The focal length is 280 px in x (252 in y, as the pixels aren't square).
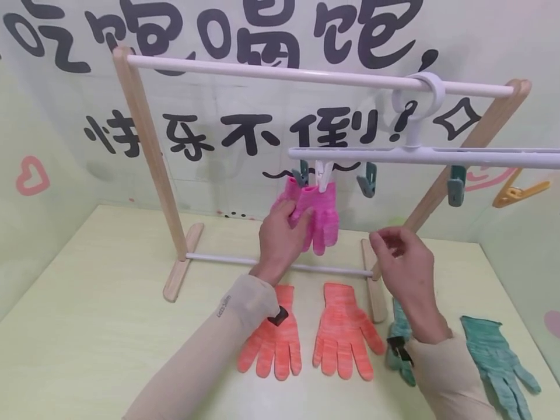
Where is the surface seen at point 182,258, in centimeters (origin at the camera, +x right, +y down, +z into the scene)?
(-21.4, 11.7, 60.5)

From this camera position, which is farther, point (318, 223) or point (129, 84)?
point (318, 223)

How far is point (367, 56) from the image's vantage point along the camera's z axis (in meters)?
0.409

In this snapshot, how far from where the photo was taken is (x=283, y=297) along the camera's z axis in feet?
1.894

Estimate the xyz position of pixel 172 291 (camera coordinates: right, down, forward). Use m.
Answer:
(-0.219, 0.184, 0.561)

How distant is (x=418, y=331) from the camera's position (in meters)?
0.365

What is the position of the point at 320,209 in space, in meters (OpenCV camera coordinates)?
(0.069, -0.001, 0.486)

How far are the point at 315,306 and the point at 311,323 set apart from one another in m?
0.041

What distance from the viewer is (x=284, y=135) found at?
52.7cm

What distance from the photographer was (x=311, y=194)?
450mm

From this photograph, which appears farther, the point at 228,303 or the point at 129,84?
the point at 228,303

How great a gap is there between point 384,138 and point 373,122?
0.150ft

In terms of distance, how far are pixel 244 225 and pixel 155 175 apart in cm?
34.1

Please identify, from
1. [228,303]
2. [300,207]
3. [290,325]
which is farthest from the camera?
[290,325]

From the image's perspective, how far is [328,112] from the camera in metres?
0.483

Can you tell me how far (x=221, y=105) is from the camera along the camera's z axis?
480 millimetres

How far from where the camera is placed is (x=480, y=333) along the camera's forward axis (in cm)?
54.7

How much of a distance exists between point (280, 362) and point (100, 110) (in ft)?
1.944

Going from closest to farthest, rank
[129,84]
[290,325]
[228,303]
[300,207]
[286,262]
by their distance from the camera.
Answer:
[129,84]
[228,303]
[286,262]
[300,207]
[290,325]

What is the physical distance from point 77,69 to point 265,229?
16.47 inches

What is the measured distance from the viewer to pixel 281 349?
500mm

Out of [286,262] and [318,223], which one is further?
[318,223]

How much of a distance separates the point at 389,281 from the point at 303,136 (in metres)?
0.314
